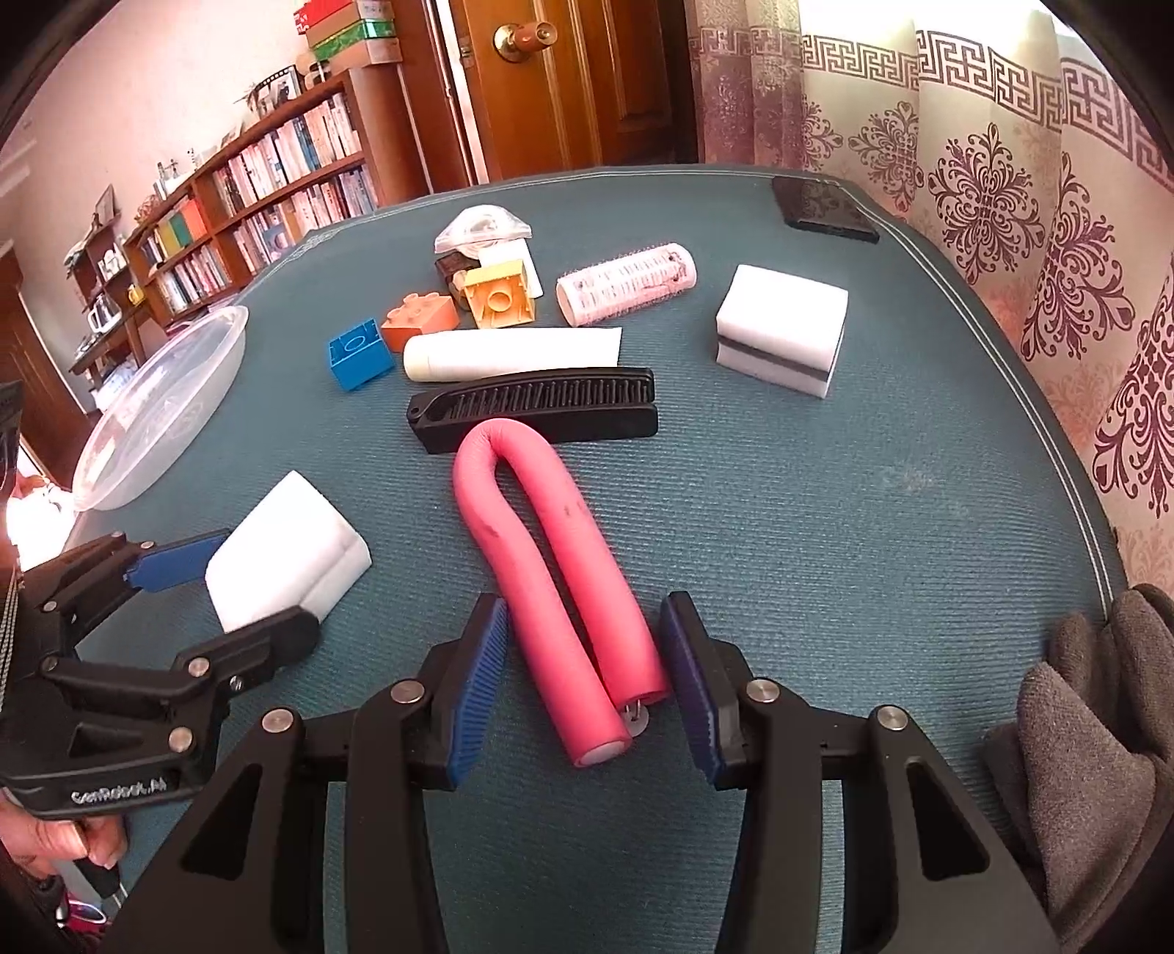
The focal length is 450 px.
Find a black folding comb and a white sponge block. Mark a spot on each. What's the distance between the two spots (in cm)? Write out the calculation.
Black folding comb: pixel (536, 412), depth ≈ 16.2 cm
White sponge block: pixel (290, 547), depth ≈ 12.6 cm
Offset across the image ≈ 9.3 cm
Depth offset = 16.2 - 12.6 = 3.6 cm
Distance = √(offset across the image² + depth offset²) = √(9.3² + 3.6²) = 10.0 cm
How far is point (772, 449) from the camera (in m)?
0.154
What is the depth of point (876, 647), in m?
0.105
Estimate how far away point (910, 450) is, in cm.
14.3
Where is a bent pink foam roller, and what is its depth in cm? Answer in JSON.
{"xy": [587, 565], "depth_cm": 12.1}
